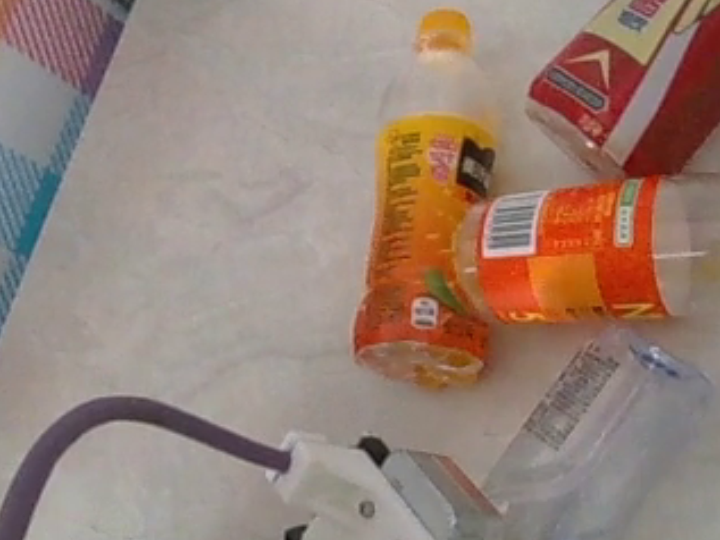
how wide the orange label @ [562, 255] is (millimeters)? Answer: 75 mm
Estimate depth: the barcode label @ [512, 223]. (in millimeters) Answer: 379 mm
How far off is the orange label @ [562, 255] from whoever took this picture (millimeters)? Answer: 363 mm
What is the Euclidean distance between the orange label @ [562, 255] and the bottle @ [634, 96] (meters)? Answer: 0.072 m
